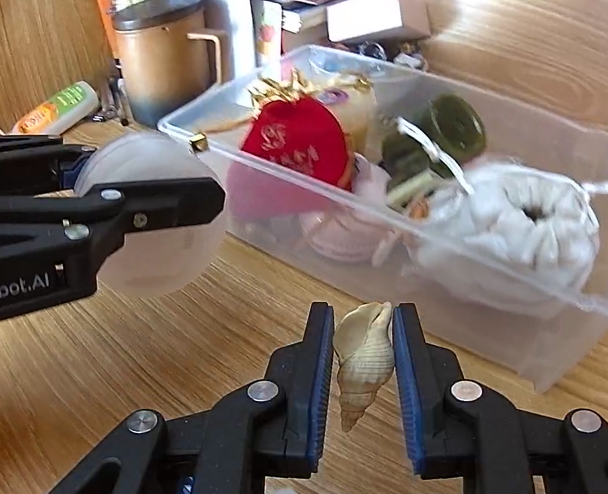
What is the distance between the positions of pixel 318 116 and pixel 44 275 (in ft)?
0.526

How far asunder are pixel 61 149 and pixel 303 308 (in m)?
0.149

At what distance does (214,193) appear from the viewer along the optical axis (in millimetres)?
147

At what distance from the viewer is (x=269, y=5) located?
0.967ft

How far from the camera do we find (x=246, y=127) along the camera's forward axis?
23.3 cm

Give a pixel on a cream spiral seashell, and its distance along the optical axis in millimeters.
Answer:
[361, 360], 111 millimeters

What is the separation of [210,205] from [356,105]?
5.30 inches

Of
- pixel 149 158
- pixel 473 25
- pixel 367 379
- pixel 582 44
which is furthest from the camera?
pixel 473 25

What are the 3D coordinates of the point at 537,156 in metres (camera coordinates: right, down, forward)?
(0.167, -0.064, 0.242)

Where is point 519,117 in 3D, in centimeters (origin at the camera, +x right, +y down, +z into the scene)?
(14.8, -8.9, 23.2)

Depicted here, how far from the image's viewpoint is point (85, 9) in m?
0.357

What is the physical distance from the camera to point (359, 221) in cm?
17.0

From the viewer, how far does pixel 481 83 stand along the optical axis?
0.330m

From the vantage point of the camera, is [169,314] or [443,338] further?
[169,314]

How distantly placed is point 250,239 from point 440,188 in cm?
12.5

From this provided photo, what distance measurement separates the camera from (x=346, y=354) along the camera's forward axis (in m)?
0.116

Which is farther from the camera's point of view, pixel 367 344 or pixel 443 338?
pixel 443 338

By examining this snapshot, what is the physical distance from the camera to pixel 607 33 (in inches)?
8.79
